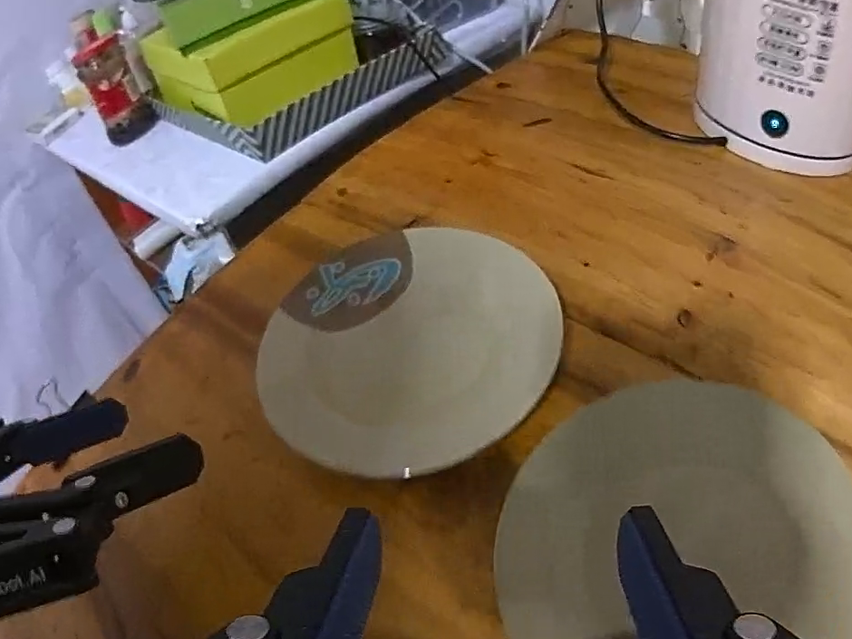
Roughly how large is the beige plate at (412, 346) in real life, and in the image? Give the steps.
True span ≈ 15.1 cm
Edge pixels: (269, 422), (550, 282)
Span in the image = √((550 − 269)² + (422 − 282)²) = 314 px
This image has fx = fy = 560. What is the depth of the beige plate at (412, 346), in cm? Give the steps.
Depth = focal length × true span ÷ span in the image = 560 × 15.1 ÷ 314 = 26.9 cm
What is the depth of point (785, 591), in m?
0.180
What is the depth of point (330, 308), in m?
0.287
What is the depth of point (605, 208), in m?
0.332
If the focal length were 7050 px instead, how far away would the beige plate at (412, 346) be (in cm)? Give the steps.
Depth = focal length × true span ÷ span in the image = 7050 × 15.1 ÷ 314 = 339.0 cm
